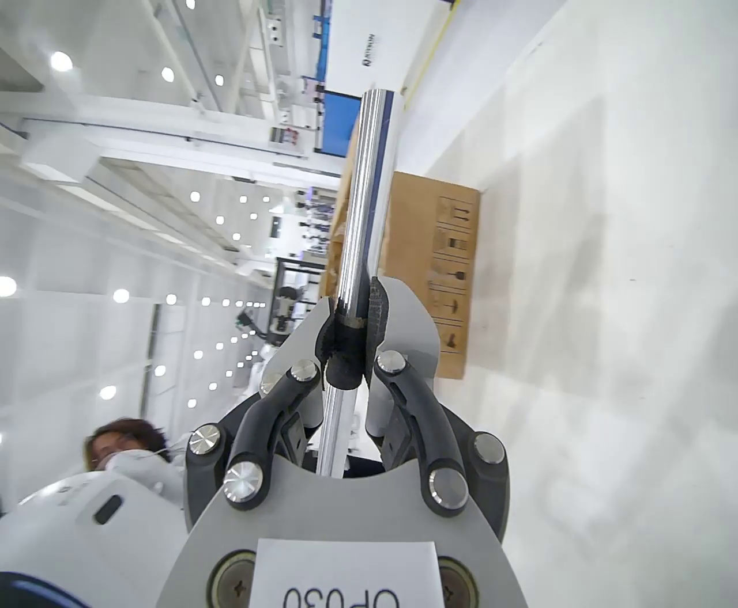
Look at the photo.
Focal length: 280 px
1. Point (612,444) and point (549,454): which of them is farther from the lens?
Point (549,454).
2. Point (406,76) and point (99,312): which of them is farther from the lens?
Point (99,312).
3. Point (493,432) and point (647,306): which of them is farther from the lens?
Point (493,432).
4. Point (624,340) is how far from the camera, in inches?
6.0 inches.
